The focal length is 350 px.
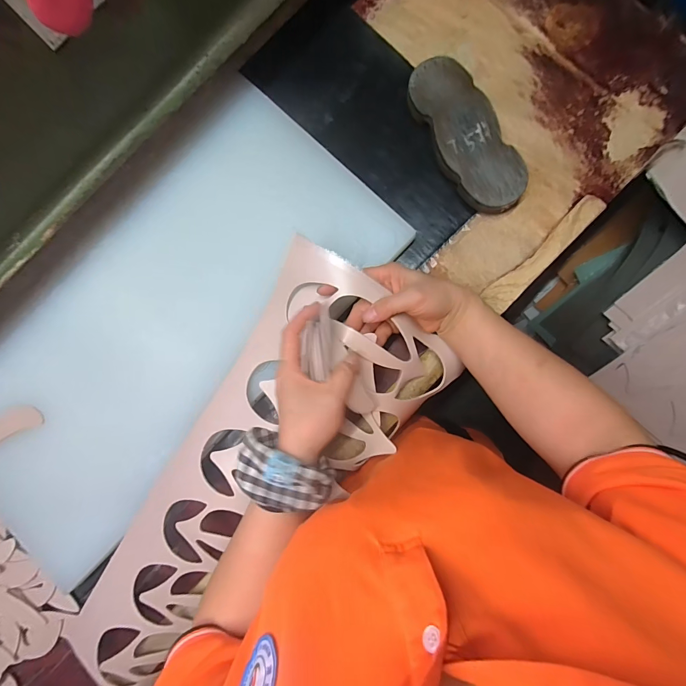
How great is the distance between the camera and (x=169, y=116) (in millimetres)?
387

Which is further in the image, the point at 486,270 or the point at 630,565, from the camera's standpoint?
the point at 486,270

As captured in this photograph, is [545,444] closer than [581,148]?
Yes

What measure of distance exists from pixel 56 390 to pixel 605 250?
811 mm

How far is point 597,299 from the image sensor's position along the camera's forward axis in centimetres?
53.3

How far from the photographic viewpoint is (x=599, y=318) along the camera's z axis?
52.7 cm

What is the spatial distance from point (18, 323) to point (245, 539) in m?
0.374

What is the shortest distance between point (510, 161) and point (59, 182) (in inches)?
19.28

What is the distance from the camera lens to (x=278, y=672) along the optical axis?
0.624 ft

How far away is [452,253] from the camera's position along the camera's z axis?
0.437 metres

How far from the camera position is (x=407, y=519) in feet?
0.822

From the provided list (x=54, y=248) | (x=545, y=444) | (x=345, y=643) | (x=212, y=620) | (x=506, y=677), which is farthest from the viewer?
(x=54, y=248)

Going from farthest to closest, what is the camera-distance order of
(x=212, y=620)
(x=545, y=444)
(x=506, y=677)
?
1. (x=545, y=444)
2. (x=212, y=620)
3. (x=506, y=677)

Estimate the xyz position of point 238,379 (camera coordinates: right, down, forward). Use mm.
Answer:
(-120, 42, 407)

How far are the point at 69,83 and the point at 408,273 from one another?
1.147 ft

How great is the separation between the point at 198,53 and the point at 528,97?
389 mm

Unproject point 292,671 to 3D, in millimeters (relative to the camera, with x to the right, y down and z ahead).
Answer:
(-27, 174, 188)

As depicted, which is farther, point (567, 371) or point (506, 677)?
point (567, 371)

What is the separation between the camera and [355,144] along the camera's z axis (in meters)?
0.454

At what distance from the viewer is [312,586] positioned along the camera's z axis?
8.75 inches

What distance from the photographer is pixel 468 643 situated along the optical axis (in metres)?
0.184

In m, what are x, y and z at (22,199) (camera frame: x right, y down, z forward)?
(-0.322, -0.144, 0.354)

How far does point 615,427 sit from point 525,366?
0.085 metres
